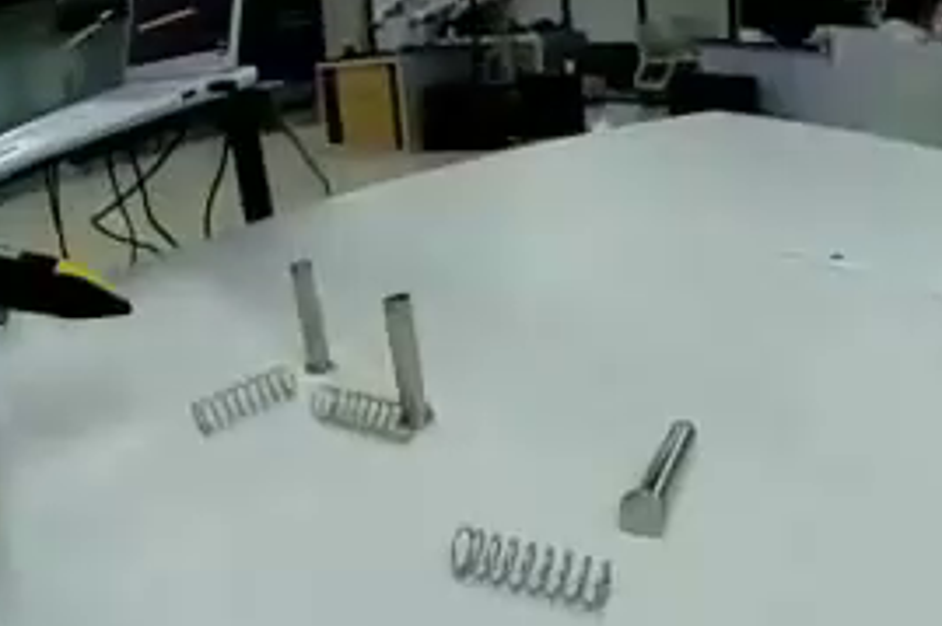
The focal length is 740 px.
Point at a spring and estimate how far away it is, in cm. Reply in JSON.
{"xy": [485, 557], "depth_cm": 24.7}
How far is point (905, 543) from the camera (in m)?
0.230
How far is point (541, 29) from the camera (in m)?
5.137
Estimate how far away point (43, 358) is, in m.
0.444
